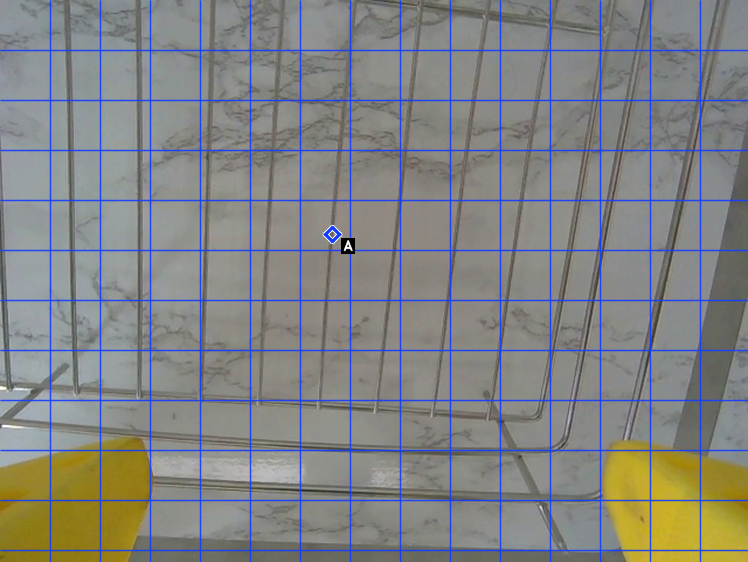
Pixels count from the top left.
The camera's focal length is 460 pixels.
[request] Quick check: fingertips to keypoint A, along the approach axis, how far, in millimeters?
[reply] In the pointing direction, the distance still to close between the jaws and keypoint A is 149 millimetres.
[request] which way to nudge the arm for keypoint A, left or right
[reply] The lateral correction needed for keypoint A is to the left.
